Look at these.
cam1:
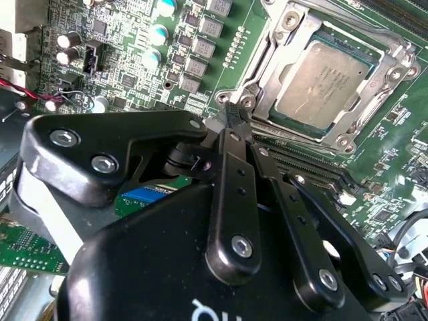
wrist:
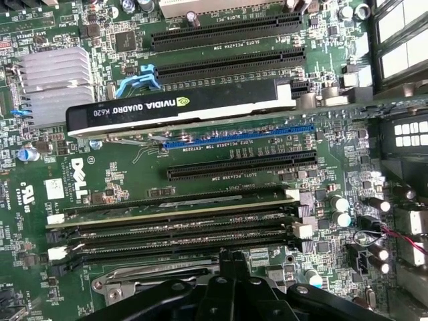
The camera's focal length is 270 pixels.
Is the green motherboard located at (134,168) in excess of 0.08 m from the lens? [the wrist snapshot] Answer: yes
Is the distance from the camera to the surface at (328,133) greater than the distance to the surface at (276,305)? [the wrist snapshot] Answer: yes
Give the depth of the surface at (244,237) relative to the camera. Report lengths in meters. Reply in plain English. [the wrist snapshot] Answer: The surface at (244,237) has a depth from the camera of 0.17 m.
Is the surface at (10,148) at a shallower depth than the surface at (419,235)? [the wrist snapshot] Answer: no
